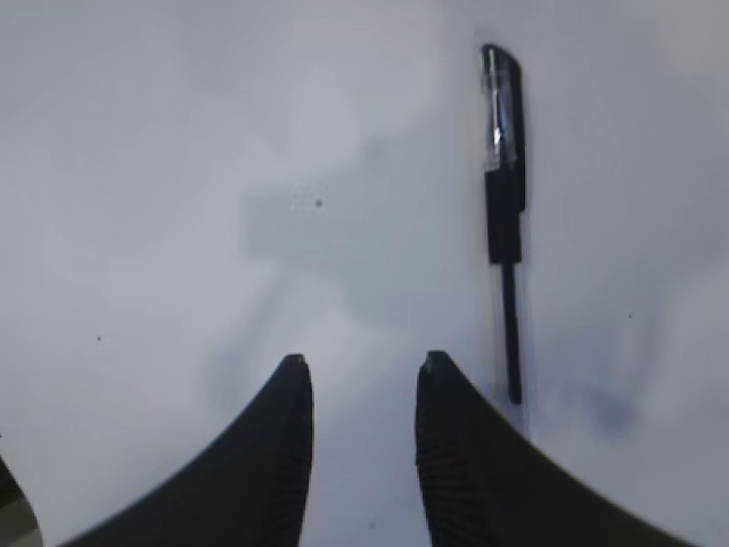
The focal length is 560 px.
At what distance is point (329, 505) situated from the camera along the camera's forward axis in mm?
194

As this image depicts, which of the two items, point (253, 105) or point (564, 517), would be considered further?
point (253, 105)

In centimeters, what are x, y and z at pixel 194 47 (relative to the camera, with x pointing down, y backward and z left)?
(-6.9, -19.0, 5.8)

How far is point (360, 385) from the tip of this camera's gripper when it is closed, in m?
0.074

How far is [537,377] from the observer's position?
188mm

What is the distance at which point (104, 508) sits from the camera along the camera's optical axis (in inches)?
7.85

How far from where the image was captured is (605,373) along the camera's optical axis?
18.7 cm

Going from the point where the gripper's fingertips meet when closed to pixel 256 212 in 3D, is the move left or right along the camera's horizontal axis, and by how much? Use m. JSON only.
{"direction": "left", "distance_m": 0.037}

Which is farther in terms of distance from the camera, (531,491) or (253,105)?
(253,105)

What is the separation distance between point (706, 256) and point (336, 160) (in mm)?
125

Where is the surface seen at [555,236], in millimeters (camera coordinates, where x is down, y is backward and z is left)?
(-5, -185, -62)

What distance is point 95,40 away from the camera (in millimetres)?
192

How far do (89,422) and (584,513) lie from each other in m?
0.184

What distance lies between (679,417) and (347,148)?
141mm

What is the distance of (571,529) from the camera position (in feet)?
0.200

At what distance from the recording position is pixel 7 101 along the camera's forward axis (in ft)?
0.639

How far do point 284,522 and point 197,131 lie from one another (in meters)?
0.141

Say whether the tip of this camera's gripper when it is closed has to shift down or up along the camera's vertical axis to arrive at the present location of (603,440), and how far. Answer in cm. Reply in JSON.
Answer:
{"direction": "down", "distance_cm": 3.7}

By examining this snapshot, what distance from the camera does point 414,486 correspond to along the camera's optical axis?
192 millimetres

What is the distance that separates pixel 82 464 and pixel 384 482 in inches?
4.20

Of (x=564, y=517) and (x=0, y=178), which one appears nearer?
(x=564, y=517)

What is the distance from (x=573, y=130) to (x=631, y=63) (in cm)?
2.8

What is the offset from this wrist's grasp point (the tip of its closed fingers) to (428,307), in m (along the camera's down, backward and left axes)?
(-0.007, -0.068, -0.022)

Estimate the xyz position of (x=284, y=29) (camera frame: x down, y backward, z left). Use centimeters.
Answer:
(-7.4, -18.7, 2.8)

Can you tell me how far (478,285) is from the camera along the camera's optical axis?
18.7 centimetres
